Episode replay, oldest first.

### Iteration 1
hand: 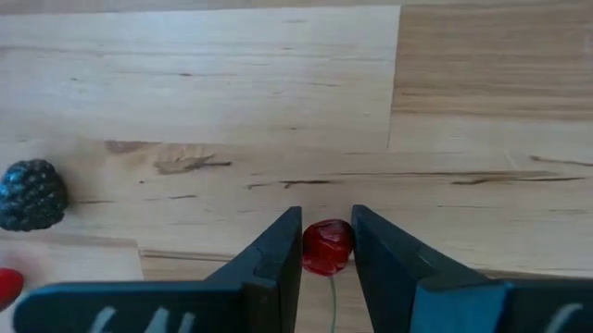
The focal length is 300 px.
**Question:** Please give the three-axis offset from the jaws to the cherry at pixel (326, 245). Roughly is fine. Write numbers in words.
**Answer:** Three millimetres to the left, then four millimetres down, then eleven millimetres back.


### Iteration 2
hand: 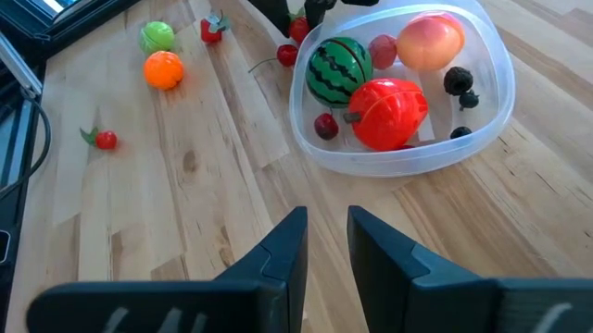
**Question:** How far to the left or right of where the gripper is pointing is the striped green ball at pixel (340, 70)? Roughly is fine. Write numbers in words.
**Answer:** Twenty-four millimetres to the right.


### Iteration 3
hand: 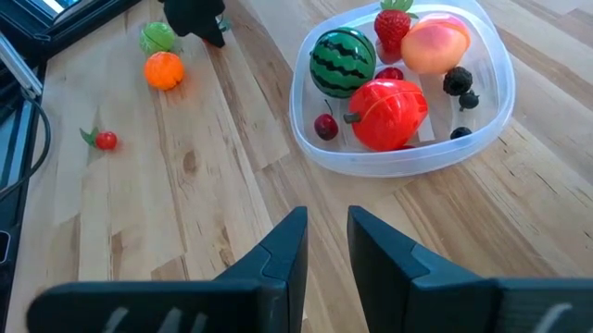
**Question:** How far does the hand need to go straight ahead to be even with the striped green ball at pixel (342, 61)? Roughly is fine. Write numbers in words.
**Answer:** One hundred ninety-three millimetres.

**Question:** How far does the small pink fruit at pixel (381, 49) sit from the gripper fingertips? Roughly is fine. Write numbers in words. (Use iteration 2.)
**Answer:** Two hundred forty-five millimetres.

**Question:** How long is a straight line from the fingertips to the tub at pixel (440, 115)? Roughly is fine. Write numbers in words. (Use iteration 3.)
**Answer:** Two hundred ten millimetres.

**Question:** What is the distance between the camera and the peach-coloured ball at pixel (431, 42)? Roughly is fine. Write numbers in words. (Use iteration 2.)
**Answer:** Two hundred fifty-five millimetres.

